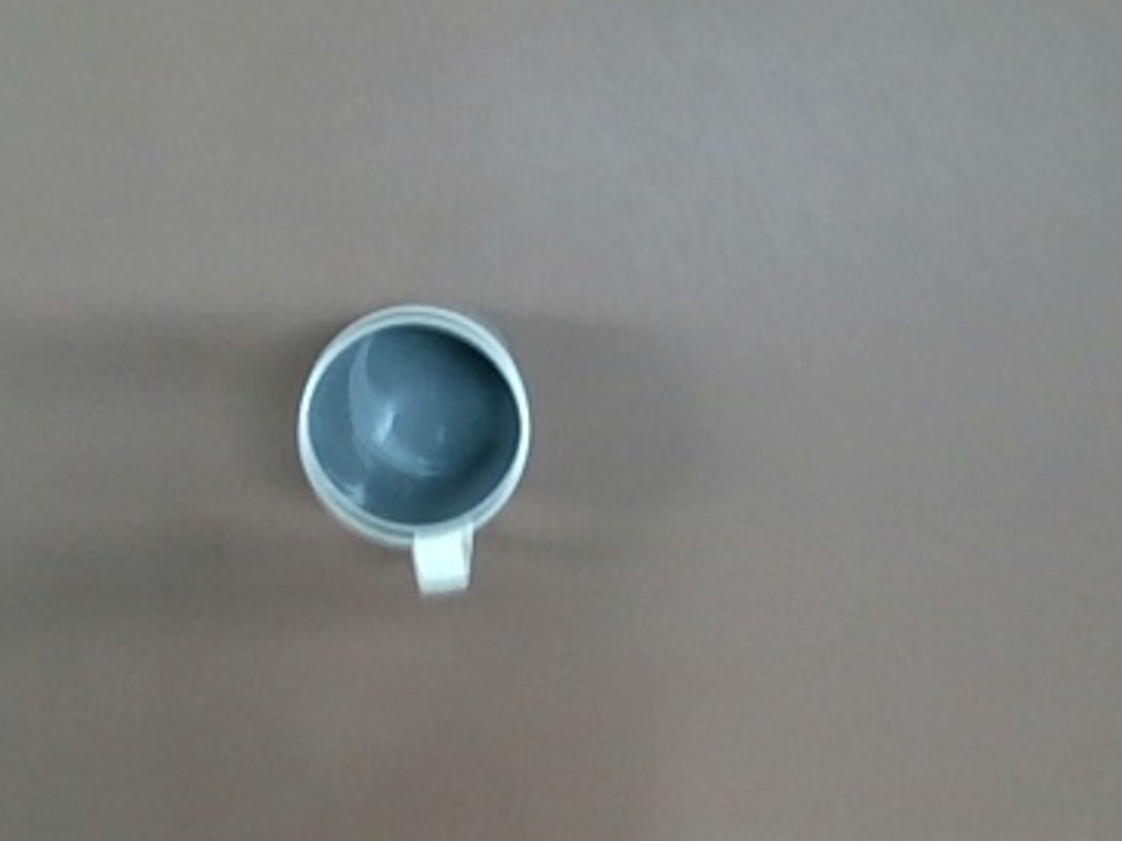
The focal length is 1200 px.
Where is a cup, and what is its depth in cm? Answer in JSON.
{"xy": [415, 403], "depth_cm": 49.9}
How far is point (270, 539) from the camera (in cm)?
52.5
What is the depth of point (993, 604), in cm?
52.8
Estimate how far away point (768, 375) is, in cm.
50.8
